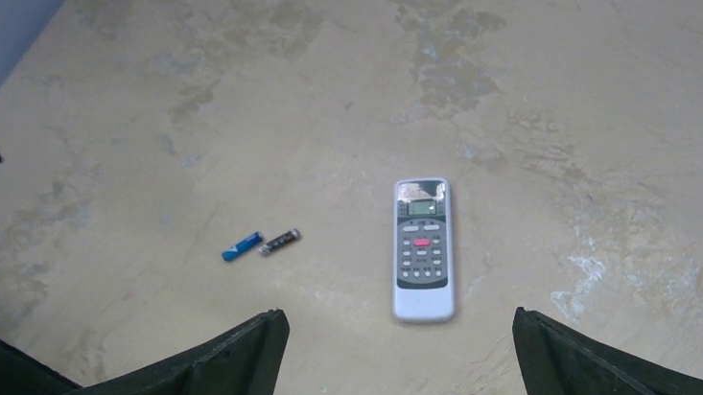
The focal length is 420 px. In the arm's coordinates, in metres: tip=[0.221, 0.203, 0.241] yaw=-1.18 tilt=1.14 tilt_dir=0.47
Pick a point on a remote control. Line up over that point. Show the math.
Remote control: pixel (423, 232)
Where the gripper would land: (447, 348)
Error right in the image ≈ -0.017 m
Error up in the image ≈ 0.102 m
Image right, in the arm's axes = (cos(yaw), sin(yaw)) = (cos(-1.18), sin(-1.18)) = (0.381, -0.925)
Image up, in the arm's axes = (-sin(yaw), cos(yaw)) = (0.925, 0.381)
Move = error right * image right + error up * image up = -0.017 * (0.381, -0.925) + 0.102 * (0.925, 0.381) = (0.088, 0.055) m
Goal = tip + move = (0.221, 0.203) + (0.088, 0.055) = (0.309, 0.258) m
Distance to move = sqrt(0.088^2 + 0.055^2) = 0.104 m
Already lined up (within 0.02 m)? 0.104 >= 0.02, so no
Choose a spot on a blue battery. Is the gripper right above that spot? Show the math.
Blue battery: pixel (243, 246)
Where the gripper would land: (447, 348)
Error right in the image ≈ -0.197 m
Error up in the image ≈ 0.100 m
Image right, in the arm's axes = (cos(yaw), sin(yaw)) = (cos(-1.18), sin(-1.18)) = (0.381, -0.925)
Image up, in the arm's axes = (-sin(yaw), cos(yaw)) = (0.925, 0.381)
Move = error right * image right + error up * image up = -0.197 * (0.381, -0.925) + 0.100 * (0.925, 0.381) = (0.017, 0.220) m
Goal = tip + move = (0.221, 0.203) + (0.017, 0.220) = (0.238, 0.423) m
Distance to move = sqrt(0.017^2 + 0.220^2) = 0.221 m
Lined up (within 0.02 m)? 0.221 >= 0.02, so no
